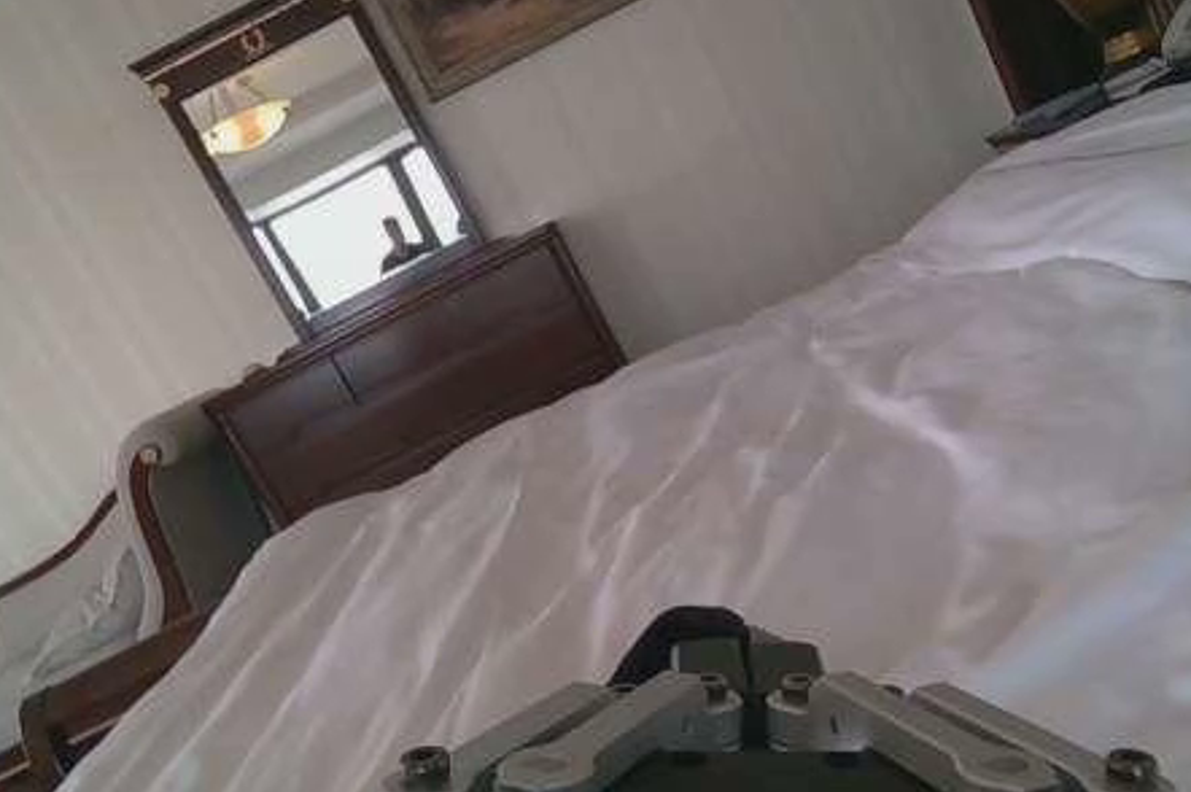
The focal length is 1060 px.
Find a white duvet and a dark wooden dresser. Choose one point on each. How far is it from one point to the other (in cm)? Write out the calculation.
White duvet: pixel (1146, 456), depth ~ 57.3 cm
Dark wooden dresser: pixel (494, 335), depth ~ 303.5 cm
Offset across the image ~ 84.7 cm
Depth offset = 303.5 - 57.3 = 246.2 cm
Total distance = sqrt(offset across the image**2 + depth offset**2) = sqrt(84.7**2 + 246.2**2) = 260.4 cm
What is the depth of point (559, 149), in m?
3.44
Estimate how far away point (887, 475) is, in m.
0.73
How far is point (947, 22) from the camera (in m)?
3.48
